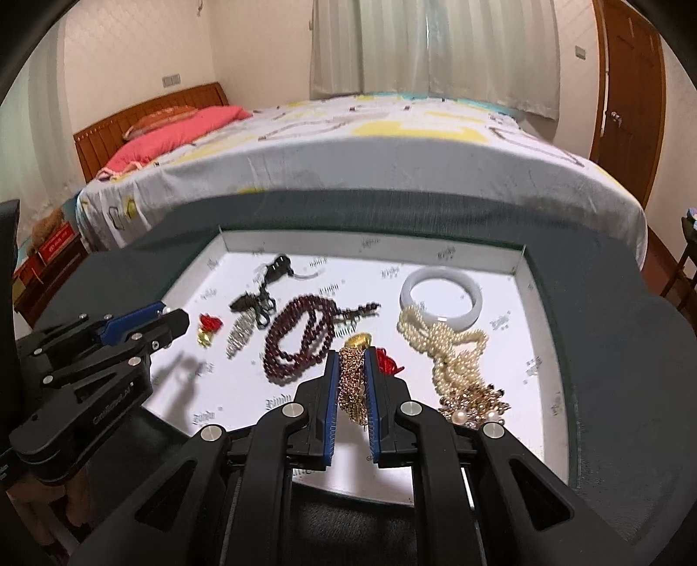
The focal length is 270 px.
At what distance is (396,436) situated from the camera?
6.7 cm

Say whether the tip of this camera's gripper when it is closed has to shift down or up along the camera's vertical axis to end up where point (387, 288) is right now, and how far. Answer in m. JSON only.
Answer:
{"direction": "up", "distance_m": 0.039}

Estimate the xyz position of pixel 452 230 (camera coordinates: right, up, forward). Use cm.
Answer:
(12.5, 7.6, 31.0)

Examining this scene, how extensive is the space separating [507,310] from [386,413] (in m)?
0.173

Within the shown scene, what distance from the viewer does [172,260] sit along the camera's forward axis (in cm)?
30.7

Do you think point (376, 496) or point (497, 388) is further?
point (497, 388)

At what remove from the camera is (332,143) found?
16.14 inches

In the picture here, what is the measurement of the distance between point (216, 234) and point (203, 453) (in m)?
0.271

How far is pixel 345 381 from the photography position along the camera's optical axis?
0.114 meters

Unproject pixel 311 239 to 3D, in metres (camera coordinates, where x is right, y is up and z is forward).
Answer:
(-0.039, 0.051, 0.259)

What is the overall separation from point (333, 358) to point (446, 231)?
0.255 meters

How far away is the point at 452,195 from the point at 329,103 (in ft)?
3.930

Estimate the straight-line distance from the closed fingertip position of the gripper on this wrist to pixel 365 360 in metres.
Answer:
0.022

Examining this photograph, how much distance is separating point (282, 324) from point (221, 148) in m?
0.599

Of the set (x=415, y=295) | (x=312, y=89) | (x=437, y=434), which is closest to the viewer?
(x=437, y=434)

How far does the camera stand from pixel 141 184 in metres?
0.575

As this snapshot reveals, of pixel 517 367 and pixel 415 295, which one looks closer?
pixel 517 367

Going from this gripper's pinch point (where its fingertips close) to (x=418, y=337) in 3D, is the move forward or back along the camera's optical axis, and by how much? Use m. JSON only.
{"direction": "forward", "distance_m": 0.054}

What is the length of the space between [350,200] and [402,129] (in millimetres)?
191

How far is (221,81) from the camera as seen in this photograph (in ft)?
4.801

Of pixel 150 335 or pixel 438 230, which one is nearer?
pixel 150 335

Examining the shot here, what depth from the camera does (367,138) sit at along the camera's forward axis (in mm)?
392

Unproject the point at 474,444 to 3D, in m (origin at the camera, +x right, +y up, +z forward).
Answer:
(0.035, -0.044, 0.061)

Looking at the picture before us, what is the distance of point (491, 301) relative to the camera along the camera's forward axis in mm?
206

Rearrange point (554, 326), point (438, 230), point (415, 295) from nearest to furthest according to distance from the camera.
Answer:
point (554, 326), point (415, 295), point (438, 230)

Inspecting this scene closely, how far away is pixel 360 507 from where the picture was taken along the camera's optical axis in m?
0.111

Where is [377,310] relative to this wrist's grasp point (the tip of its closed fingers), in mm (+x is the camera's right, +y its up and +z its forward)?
(19, 22, 82)
